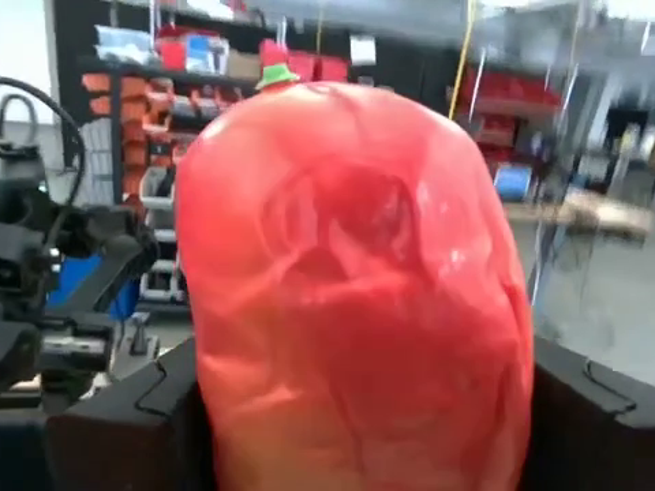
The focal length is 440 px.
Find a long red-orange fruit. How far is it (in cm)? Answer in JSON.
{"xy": [356, 273], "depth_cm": 6.5}
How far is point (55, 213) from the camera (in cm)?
41.1
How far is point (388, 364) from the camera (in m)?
0.064
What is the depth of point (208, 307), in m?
0.068
